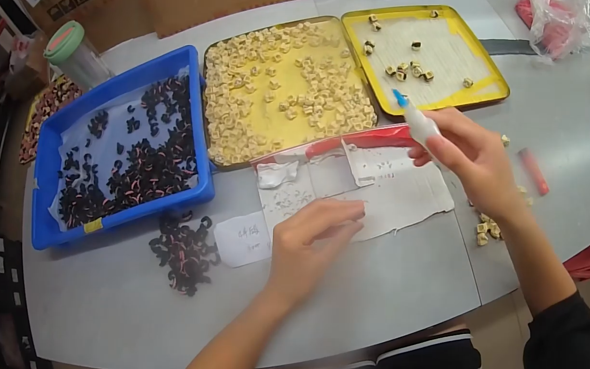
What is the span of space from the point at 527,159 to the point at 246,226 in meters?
0.421

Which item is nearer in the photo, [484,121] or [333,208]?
[333,208]

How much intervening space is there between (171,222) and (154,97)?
0.212 m

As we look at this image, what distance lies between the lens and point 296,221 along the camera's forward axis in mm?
285

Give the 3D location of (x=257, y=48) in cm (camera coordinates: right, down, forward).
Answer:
(-6.7, -21.8, 44.5)

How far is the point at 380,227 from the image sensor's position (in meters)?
0.349

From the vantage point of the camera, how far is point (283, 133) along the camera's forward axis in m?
0.401

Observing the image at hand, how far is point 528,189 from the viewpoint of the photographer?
1.075 ft

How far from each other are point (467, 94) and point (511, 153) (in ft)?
0.383

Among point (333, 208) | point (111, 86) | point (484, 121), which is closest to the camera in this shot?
point (333, 208)

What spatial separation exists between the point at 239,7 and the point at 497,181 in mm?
521

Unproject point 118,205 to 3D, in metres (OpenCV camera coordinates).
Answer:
(-0.256, 0.031, 0.370)

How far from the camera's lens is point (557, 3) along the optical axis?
14.16 inches

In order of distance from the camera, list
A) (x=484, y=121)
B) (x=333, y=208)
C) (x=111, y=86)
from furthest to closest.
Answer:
(x=111, y=86), (x=484, y=121), (x=333, y=208)

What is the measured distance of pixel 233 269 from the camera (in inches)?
13.94

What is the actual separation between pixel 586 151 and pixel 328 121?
47.3cm

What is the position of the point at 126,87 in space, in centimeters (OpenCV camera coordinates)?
(-29.8, -16.0, 43.3)

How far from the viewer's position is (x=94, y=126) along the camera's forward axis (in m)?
0.432

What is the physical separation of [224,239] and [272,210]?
0.072 metres

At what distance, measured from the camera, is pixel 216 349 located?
287mm

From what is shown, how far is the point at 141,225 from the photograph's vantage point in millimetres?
377

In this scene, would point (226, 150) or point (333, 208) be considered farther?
point (226, 150)
